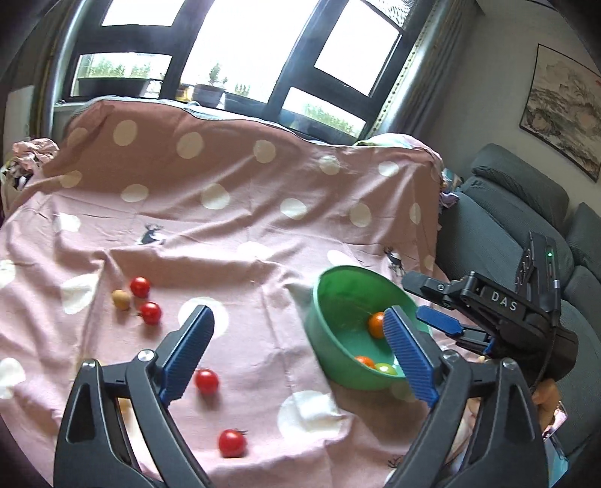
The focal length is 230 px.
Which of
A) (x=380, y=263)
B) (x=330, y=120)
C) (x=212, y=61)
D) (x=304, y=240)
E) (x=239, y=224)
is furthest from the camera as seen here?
(x=330, y=120)

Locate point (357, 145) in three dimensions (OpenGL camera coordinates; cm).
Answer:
(19.8, 35.5, -74.5)

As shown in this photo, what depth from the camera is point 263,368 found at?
0.241 meters

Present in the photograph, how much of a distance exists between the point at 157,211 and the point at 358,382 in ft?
1.495

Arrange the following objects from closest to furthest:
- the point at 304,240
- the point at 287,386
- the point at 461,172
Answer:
the point at 287,386 → the point at 304,240 → the point at 461,172

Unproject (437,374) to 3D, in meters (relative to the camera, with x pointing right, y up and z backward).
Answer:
(0.051, -0.048, -0.065)

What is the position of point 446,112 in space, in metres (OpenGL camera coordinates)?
(0.900, 0.828, -1.041)

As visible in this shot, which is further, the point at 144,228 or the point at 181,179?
the point at 181,179

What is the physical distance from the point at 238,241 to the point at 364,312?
0.269 metres

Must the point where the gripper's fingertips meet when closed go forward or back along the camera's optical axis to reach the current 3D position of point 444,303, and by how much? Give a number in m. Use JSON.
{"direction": "forward", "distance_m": 0.019}

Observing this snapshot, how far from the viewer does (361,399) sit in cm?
24.8

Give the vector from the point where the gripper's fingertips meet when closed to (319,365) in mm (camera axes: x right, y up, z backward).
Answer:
(22, -106, -114)

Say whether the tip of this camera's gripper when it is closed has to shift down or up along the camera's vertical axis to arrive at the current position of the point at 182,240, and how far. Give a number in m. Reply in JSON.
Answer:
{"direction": "up", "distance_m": 0.044}

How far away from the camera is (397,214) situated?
0.638 metres

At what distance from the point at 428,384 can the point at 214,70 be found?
138.4 cm

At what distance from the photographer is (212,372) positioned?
0.666ft

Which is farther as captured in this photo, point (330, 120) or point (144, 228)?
point (330, 120)

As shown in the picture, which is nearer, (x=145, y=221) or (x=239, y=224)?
(x=145, y=221)

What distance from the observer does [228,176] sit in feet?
1.684

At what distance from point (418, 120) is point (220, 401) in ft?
4.848

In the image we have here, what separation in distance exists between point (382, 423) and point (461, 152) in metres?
1.368

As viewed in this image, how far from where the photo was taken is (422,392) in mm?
67

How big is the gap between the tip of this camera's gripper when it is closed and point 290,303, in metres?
0.193

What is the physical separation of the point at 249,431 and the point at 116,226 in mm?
392

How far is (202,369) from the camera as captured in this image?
0.664ft

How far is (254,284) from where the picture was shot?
1.136 ft

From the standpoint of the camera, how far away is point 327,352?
0.241 m
